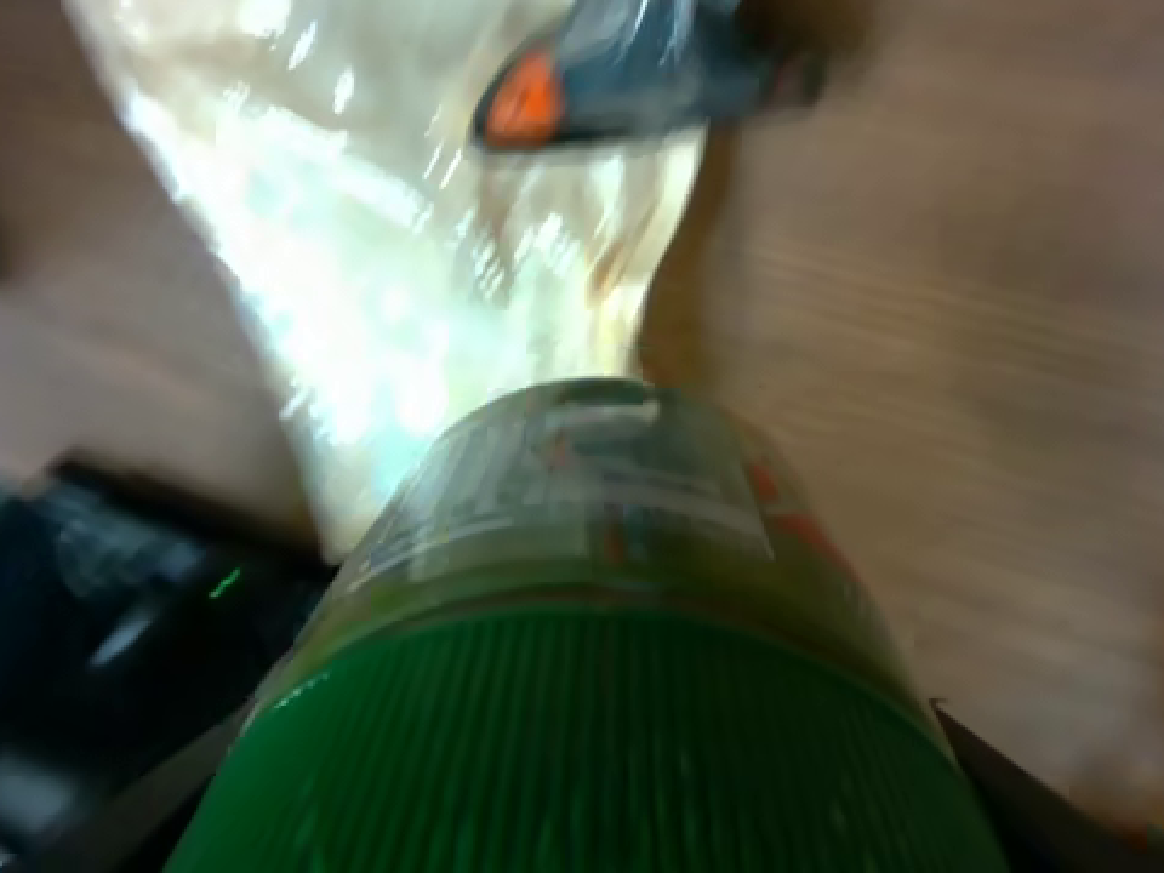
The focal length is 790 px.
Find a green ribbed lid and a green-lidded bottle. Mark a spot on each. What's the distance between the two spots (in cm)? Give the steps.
Green ribbed lid: at (580, 738), depth ≈ 5.5 cm
Green-lidded bottle: at (590, 689), depth ≈ 5.8 cm
Offset across the image ≈ 0.2 cm
Depth offset = 5.8 - 5.5 = 0.3 cm
Distance = √(offset across the image² + depth offset²) = √(0.2² + 0.3²) = 0.4 cm
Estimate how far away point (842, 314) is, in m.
0.21
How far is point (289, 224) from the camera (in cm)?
21.6
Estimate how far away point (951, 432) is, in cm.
21.9
